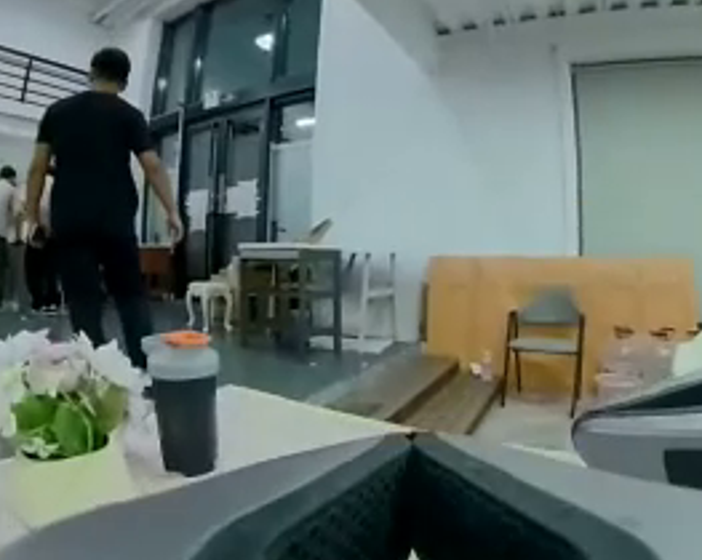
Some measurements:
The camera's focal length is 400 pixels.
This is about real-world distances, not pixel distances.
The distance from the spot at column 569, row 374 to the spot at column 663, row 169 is 1.70 m.
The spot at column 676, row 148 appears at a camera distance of 2.32 m.
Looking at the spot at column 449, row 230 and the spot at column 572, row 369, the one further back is the spot at column 449, row 230.
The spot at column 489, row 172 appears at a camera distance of 2.95 m.
